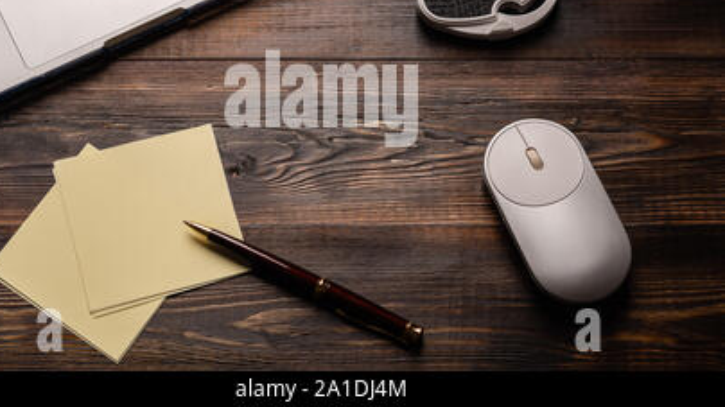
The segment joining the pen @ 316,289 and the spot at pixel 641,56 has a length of 0.224 m.
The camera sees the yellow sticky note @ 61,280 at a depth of 0.639 m.
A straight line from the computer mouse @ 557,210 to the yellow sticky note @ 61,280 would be 0.269 m long.
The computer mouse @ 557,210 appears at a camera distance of 0.604 m.
